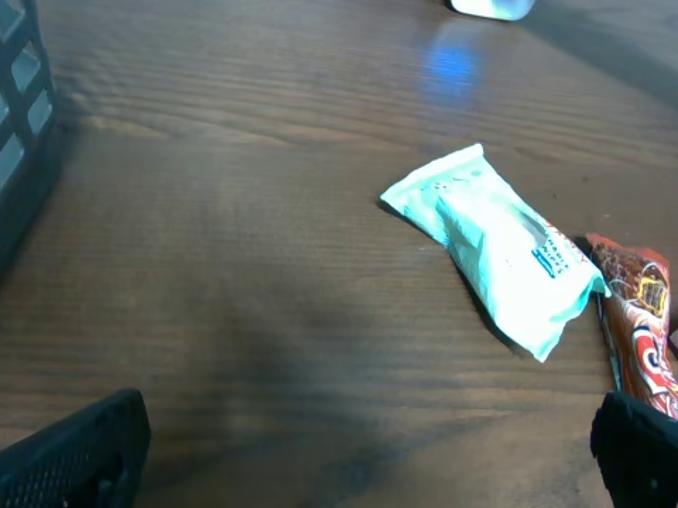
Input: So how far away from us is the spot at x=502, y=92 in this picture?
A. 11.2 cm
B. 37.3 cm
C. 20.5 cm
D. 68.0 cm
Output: B.
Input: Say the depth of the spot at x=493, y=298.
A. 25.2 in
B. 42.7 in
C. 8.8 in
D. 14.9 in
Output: C.
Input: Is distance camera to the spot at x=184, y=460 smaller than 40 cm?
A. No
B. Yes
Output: B.
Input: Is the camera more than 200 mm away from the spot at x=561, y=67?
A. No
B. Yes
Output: B.
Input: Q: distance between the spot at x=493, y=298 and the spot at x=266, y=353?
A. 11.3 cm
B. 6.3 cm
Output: A.
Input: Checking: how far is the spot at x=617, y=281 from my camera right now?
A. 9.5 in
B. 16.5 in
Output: A.
